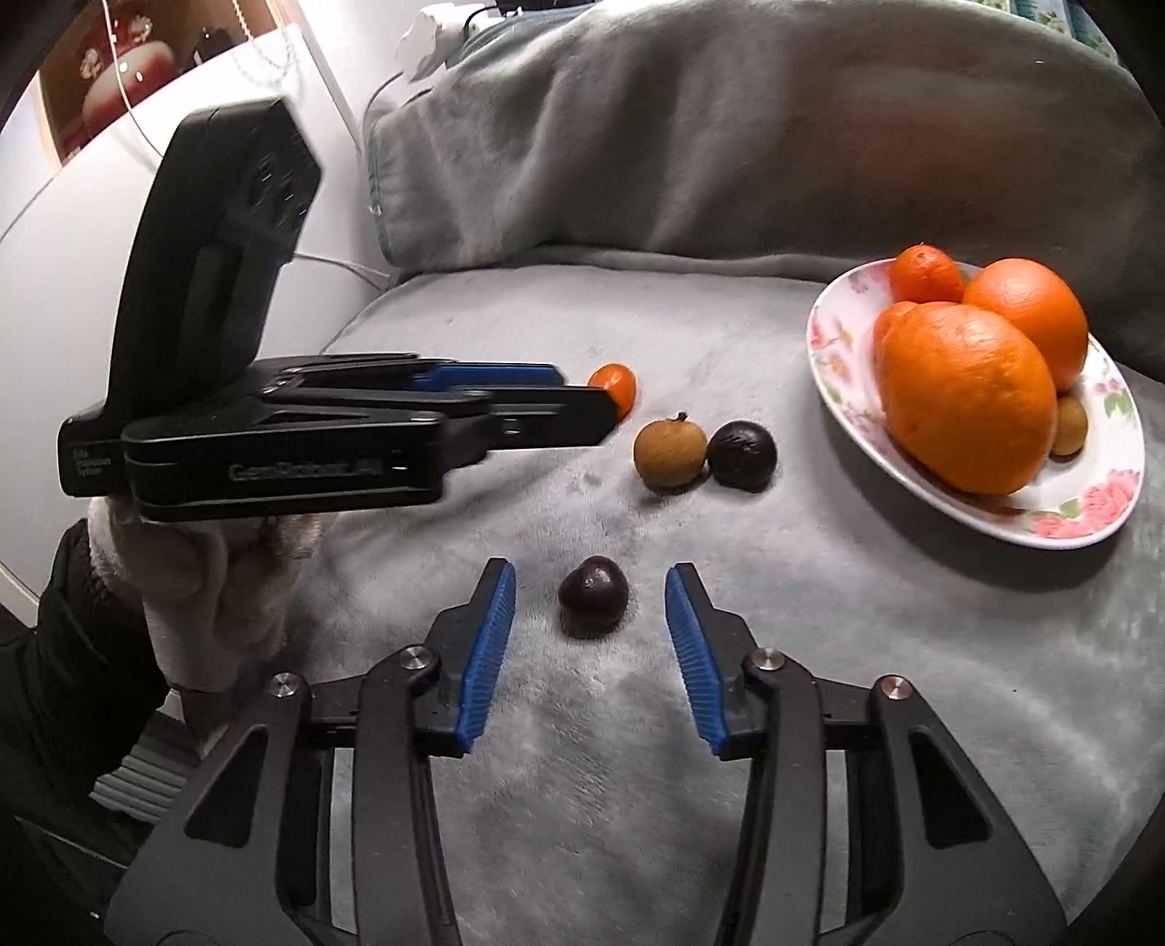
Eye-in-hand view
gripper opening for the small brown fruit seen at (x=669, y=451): 0.03 meters
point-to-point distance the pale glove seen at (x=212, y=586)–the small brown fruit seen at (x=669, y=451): 0.17 meters
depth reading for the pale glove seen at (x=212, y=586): 0.10 meters
